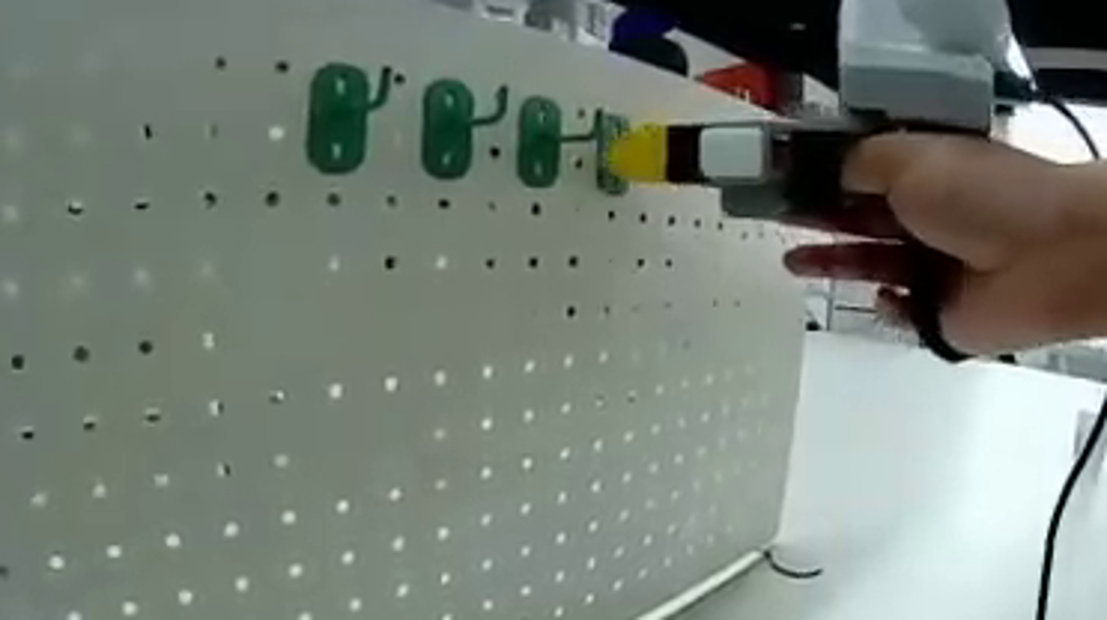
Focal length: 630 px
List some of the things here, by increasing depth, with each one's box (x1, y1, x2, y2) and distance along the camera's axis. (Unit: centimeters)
- green hook: [304, 63, 394, 176], 22.4 cm
- green hook: [421, 78, 510, 179], 25.9 cm
- green hook: [516, 95, 564, 188], 29.4 cm

